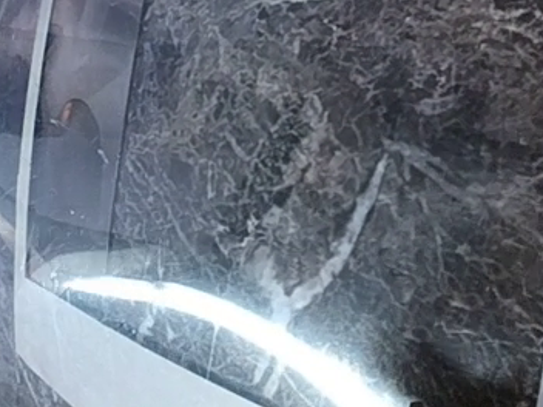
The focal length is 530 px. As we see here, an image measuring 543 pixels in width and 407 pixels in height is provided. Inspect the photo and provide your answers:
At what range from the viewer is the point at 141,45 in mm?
191

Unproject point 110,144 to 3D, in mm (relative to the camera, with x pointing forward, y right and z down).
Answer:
(199, -63, -23)

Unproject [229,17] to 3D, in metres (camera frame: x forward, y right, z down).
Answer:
(0.151, -0.013, -0.056)

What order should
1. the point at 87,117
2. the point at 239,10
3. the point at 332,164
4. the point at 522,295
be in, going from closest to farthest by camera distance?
the point at 522,295, the point at 332,164, the point at 239,10, the point at 87,117

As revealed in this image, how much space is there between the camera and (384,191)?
0.11 m

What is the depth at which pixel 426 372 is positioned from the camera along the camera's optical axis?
0.10 metres

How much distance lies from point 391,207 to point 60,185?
17.3 cm

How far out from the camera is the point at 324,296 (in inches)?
4.76

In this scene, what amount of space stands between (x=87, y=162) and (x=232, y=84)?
94 millimetres

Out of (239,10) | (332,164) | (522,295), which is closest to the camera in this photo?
(522,295)

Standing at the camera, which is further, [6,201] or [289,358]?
[6,201]

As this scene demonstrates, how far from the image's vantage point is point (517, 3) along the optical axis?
0.09m

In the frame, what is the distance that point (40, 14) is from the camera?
269 mm

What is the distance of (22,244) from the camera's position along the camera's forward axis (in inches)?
10.71

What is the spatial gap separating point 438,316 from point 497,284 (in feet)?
0.05

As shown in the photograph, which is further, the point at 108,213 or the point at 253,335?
the point at 108,213

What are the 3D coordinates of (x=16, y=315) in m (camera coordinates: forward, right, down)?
(0.285, -0.151, 0.068)

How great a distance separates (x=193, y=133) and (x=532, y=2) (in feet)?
0.35

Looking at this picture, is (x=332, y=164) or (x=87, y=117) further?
(x=87, y=117)

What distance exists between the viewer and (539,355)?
83 mm

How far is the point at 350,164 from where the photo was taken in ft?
0.38

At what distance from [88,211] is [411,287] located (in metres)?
0.15

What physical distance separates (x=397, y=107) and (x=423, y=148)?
0.01 m
